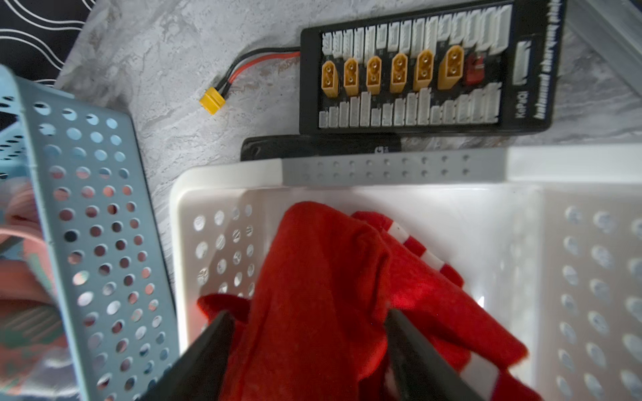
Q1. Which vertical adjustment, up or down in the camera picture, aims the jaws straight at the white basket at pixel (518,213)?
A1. Up

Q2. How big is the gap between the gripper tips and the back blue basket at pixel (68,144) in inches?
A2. 8.6 in

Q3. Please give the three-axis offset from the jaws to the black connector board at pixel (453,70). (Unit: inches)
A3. 3.1 in right / 3.6 in up / 3.1 in forward

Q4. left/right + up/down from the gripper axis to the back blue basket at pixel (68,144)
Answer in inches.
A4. 7.4 in left / 1.8 in up

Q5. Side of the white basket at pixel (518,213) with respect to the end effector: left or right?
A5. Right

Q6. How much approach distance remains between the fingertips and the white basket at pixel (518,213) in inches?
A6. 2.3 in

